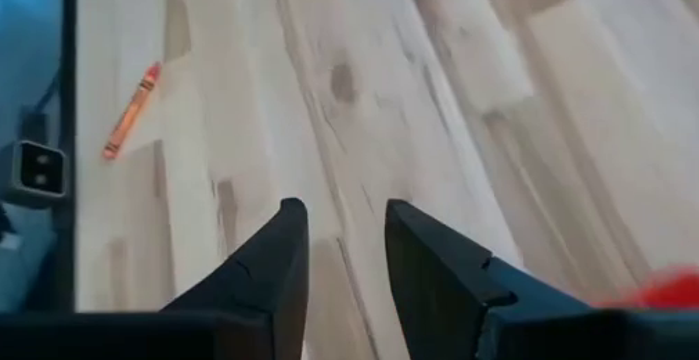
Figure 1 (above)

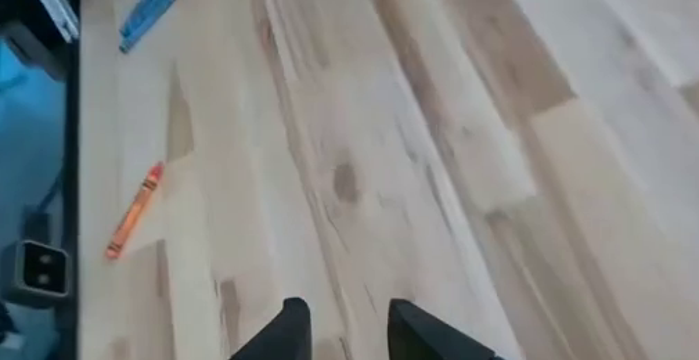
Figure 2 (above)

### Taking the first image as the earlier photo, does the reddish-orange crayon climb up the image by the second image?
No.

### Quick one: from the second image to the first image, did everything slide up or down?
Up.

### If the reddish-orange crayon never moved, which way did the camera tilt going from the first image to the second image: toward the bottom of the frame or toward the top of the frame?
Toward the top of the frame.

